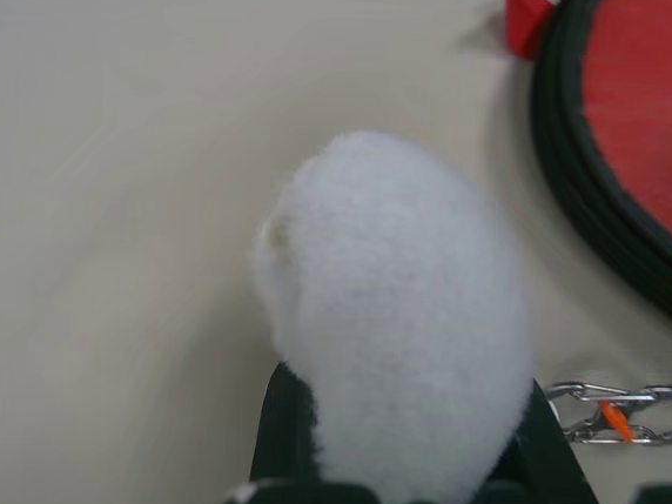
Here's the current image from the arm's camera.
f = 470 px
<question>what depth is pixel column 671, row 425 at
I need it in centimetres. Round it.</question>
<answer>It's about 10 centimetres away.</answer>
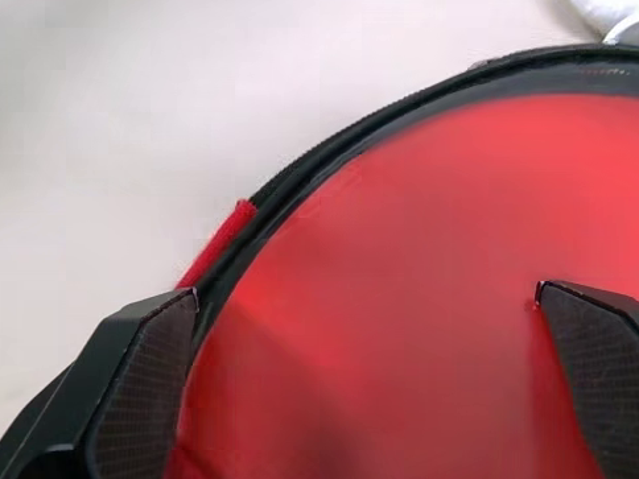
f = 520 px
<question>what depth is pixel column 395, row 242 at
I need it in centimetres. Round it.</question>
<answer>It's about 11 centimetres away.</answer>
